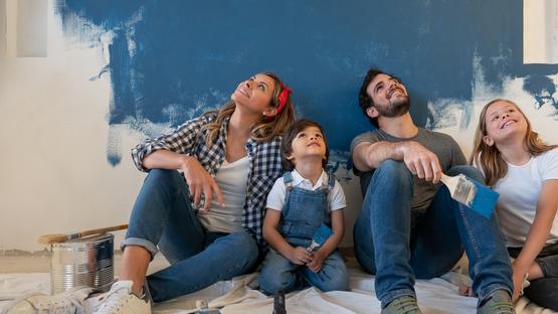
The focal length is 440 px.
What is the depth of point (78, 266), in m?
1.309
